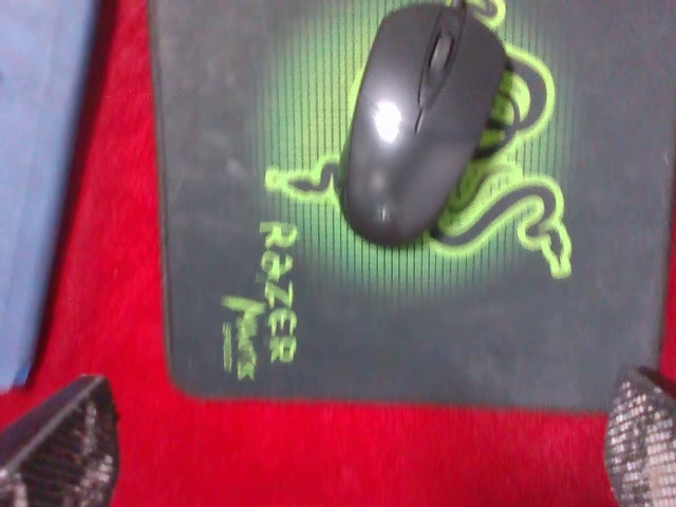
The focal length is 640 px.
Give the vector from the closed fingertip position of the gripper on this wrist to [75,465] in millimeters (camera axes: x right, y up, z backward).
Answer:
(-49, -7, 6)

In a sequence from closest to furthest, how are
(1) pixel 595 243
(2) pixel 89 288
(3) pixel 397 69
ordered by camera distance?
(3) pixel 397 69 → (1) pixel 595 243 → (2) pixel 89 288

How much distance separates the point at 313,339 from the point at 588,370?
13.8cm

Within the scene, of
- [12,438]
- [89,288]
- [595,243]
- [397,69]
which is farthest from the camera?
[89,288]

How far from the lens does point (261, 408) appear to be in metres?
0.339

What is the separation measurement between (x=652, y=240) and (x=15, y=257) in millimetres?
309

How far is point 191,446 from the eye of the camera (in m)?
0.344

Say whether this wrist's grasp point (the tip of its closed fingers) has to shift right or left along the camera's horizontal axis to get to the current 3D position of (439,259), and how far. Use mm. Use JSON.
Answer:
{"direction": "right", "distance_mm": 47}

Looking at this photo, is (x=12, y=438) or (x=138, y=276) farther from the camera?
(x=138, y=276)

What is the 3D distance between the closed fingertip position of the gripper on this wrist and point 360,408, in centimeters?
22.1

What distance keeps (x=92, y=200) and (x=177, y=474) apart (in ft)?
0.498

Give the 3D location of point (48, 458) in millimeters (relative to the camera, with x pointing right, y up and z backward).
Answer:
(-47, -33, -105)

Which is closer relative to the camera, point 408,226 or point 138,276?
point 408,226

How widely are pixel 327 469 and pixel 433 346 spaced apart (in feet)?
0.287

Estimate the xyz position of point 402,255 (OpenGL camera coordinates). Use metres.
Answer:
(0.031, 0.000, -0.319)

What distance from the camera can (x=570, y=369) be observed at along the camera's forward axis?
323 millimetres

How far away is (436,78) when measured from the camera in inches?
10.84

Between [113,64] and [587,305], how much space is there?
0.850ft

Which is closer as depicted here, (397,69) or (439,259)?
(397,69)

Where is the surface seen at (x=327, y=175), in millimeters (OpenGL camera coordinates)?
(-6, 38, -315)

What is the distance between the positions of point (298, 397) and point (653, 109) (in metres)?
0.221

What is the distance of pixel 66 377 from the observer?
0.365 feet

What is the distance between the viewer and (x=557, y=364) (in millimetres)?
323

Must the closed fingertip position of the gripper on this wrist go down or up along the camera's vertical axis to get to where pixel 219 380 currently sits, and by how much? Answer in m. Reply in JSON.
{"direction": "down", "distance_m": 0.036}

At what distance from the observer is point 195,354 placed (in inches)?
13.12

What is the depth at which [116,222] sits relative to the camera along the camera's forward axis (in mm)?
327

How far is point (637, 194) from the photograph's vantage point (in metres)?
0.308
